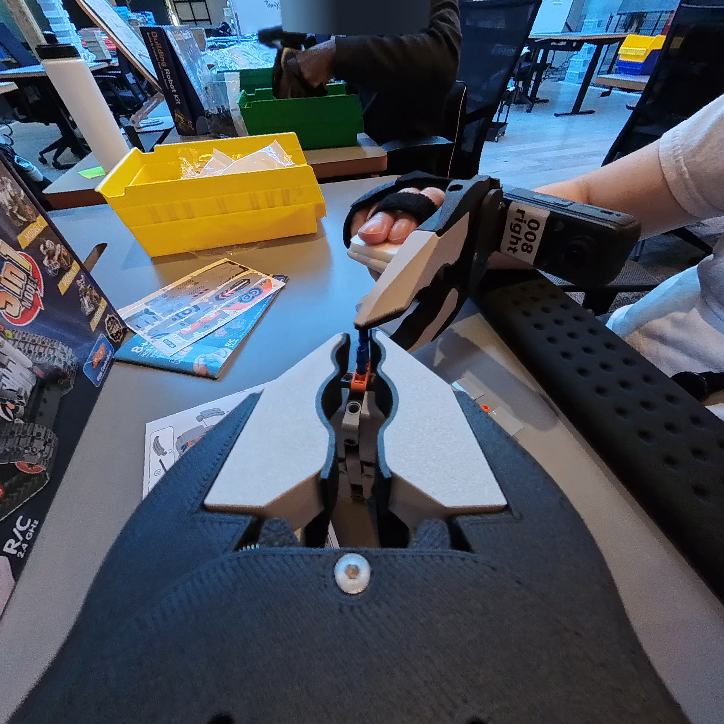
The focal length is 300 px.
Query: Tell me which of the toy box at [35, 352] and the green bin at [305, 113] is more distant from the lens.
Result: the green bin
Query: Tell me which of the yellow bin at [219, 211] and the instruction sheet at [172, 442] is more distant from the lens.
Result: the yellow bin
Query: Tell me which of the blue pin at [362, 350] and the point at [446, 720] is more distant from the lens.
Result: the blue pin at [362, 350]
Query: Tell me which of the point at [718, 208] and the orange connector at [358, 381] is more distant from the lens.
Result: the point at [718, 208]
Query: Tell me which of the point at [600, 137] and the point at [659, 282] is more distant from the lens.
Result: the point at [600, 137]
Query: Tell me which of the point at [118, 388] and the point at [513, 232] is more distant from the lens.
Result: the point at [118, 388]
Query: How far back from the lens is the point at [558, 673]?
Result: 4.0 centimeters
Query: Tell me the distance between the blue pin at [362, 350] and the yellow bin at [219, 211].
Result: 42.1 centimeters
